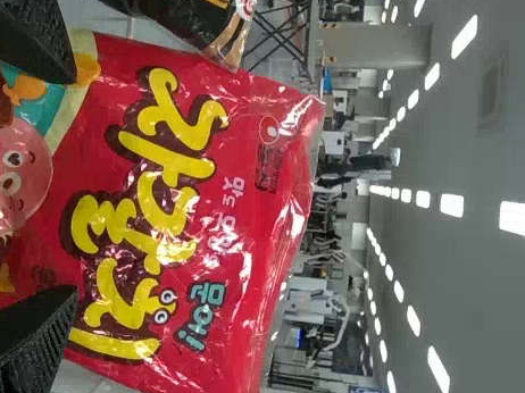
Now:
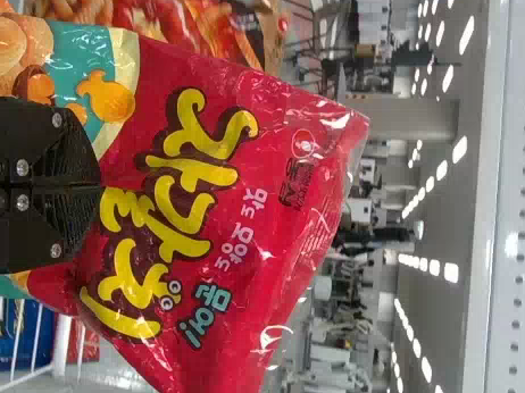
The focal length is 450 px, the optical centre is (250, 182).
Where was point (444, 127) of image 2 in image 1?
[416, 54]
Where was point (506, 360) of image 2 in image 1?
out of view
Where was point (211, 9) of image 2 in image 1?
out of view
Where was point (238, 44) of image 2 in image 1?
out of view
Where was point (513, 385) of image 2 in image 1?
out of view
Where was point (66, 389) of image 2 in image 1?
out of view
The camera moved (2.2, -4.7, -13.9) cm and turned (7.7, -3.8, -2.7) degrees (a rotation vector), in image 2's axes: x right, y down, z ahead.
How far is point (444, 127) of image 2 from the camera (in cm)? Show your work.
In image 1: (416, 54)
Lens distortion: small
Corrected for the turn = (416, 54) rotated by (-7.7, 3.8, 2.7) degrees = (450, 123)
Shift in x = 450 - 444 = 6 px, too small to triangulate
Depth by eye: about 604.6 cm
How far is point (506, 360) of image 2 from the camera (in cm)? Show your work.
In image 1: out of view, so can't triangulate
Depth by eye: about 31.5 cm
